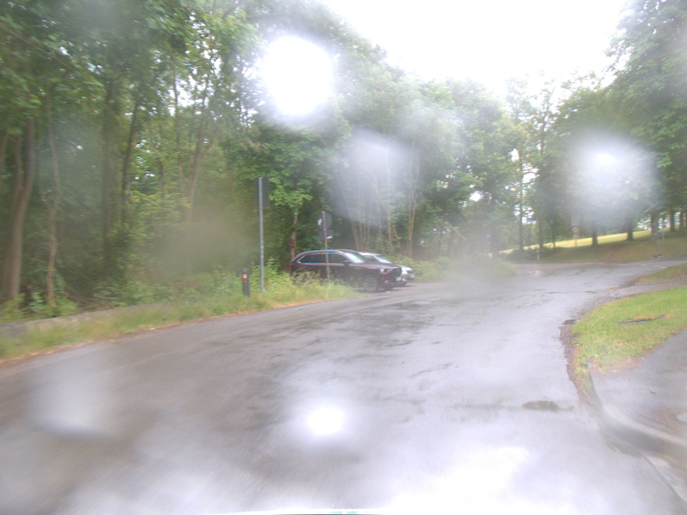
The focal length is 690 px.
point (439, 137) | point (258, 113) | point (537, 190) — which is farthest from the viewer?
point (537, 190)

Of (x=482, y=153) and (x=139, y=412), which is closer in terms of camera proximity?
(x=139, y=412)

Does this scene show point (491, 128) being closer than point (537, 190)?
Yes

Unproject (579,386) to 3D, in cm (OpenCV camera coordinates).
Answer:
(270, 141, 800)

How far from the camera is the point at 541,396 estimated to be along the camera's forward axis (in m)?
7.61

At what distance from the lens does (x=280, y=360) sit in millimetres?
9395

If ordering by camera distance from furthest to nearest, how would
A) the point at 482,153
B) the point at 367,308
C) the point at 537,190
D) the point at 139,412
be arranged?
the point at 537,190, the point at 482,153, the point at 367,308, the point at 139,412

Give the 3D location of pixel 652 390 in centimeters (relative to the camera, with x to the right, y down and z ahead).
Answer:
(312, 128, 710)

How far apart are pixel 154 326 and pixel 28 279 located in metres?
9.15

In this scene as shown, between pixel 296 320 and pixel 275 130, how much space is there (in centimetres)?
2958

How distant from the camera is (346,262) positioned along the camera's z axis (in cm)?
2883

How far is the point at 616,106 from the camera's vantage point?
91.4ft

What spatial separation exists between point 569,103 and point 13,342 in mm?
61784

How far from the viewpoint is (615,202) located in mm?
58694

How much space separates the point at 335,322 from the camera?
13.8m

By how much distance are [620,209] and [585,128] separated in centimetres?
816

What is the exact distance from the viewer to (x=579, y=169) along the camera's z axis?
6182 centimetres

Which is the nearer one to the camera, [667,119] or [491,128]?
[667,119]

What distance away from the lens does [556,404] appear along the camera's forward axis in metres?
7.27

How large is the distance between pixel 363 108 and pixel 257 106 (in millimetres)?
7911

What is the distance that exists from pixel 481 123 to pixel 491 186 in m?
4.79

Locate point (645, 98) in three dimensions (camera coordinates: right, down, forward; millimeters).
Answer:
(10873, -5472, 25216)

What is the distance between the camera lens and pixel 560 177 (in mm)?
61912
